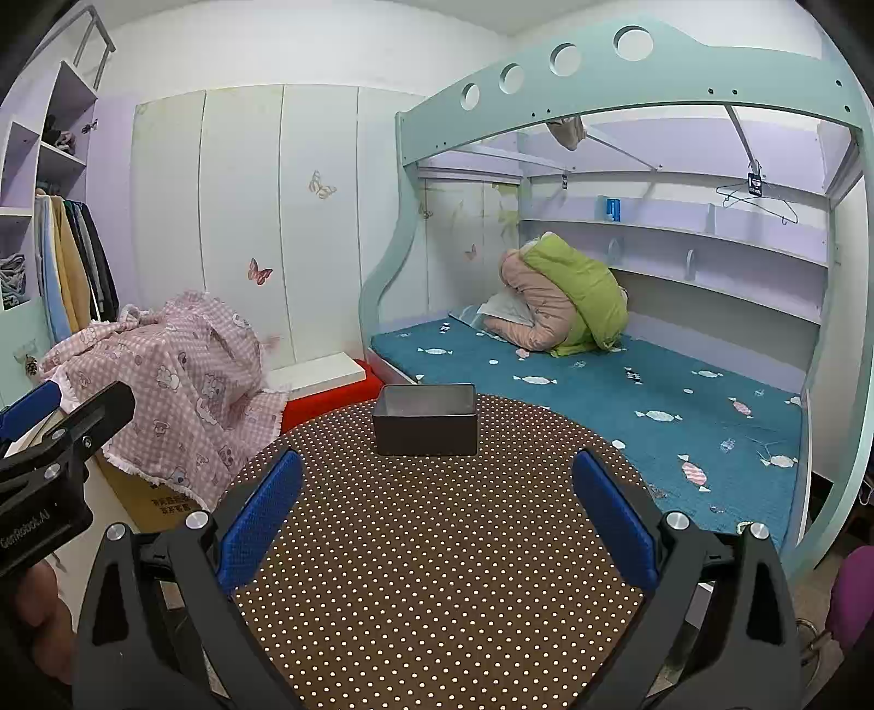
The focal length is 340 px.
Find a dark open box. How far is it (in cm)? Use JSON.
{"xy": [425, 421], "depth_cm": 44.5}
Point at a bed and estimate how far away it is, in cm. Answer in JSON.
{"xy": [629, 404], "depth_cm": 105.3}
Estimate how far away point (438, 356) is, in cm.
154.3
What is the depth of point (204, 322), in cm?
101.7
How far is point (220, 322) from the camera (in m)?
1.117
